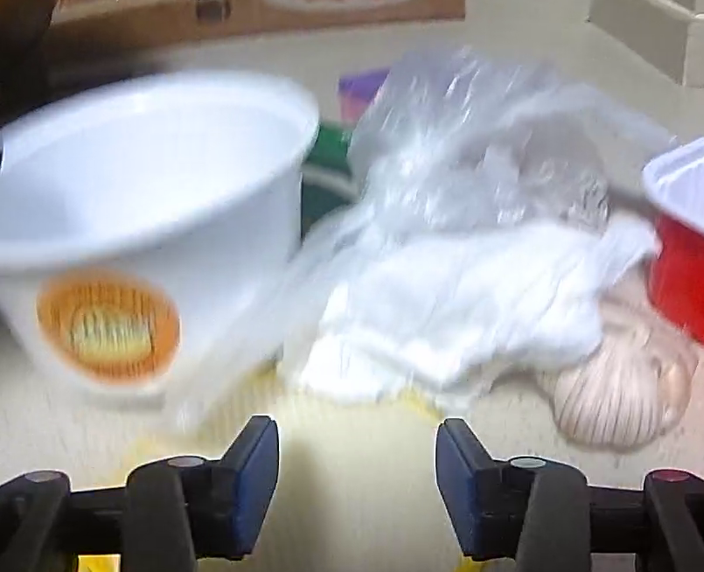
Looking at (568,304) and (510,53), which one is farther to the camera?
(510,53)

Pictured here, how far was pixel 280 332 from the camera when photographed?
21.2 cm

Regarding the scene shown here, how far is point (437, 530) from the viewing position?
160 millimetres

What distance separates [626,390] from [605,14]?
0.507 meters

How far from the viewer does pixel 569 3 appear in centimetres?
59.1

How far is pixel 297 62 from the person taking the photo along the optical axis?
52.1cm

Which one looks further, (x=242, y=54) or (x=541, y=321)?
(x=242, y=54)

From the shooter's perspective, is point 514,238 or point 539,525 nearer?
point 539,525

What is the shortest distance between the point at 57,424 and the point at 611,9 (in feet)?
1.892

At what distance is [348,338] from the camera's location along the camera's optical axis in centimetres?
21.0

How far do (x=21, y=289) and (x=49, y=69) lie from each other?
1.672 feet

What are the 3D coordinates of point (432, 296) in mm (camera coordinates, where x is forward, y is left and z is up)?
(203, -25, -3)

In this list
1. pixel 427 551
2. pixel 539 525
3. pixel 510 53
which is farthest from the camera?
pixel 510 53

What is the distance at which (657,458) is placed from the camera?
18.5cm

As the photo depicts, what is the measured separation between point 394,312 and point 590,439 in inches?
2.91

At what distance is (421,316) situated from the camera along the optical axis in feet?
0.668

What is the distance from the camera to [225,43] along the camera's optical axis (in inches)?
23.22

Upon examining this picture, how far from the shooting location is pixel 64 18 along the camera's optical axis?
1.871 ft

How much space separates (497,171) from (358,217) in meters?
0.063

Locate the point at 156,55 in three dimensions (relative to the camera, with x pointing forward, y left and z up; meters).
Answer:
(0.581, 0.188, 0.222)

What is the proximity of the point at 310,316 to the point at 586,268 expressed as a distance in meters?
0.089

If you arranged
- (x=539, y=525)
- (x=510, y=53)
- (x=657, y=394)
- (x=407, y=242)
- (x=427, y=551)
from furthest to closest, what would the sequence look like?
(x=510, y=53) > (x=407, y=242) > (x=657, y=394) > (x=427, y=551) > (x=539, y=525)

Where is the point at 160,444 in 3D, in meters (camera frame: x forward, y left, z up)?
(0.198, 0.061, -0.051)
